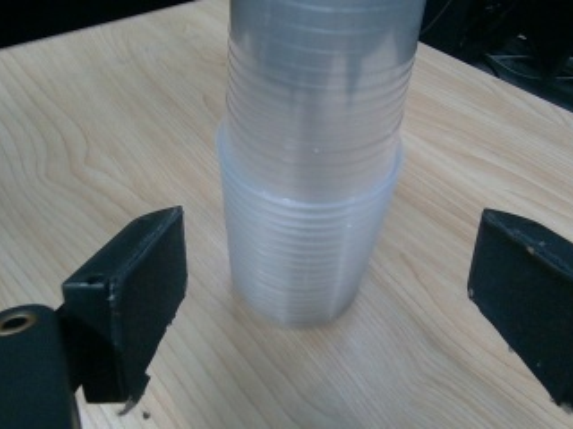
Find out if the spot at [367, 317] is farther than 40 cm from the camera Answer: no
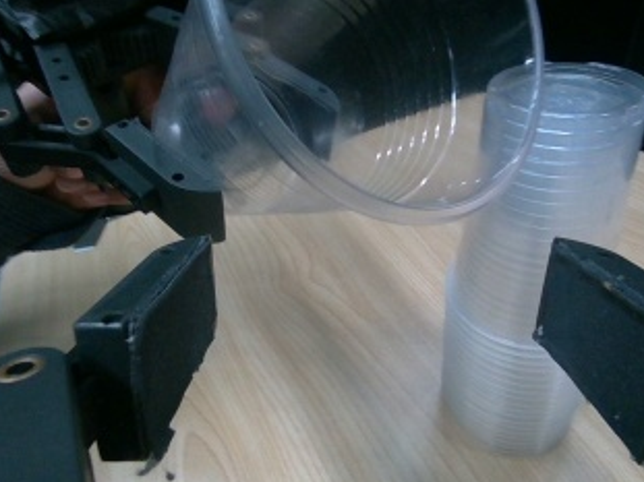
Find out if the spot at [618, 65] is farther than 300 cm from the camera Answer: no
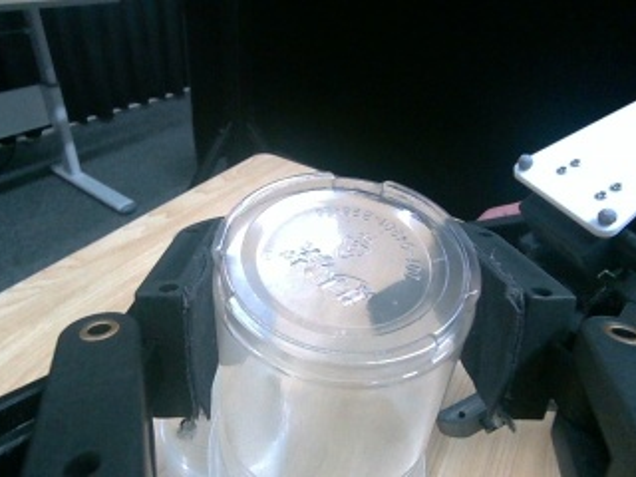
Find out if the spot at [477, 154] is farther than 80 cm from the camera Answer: yes
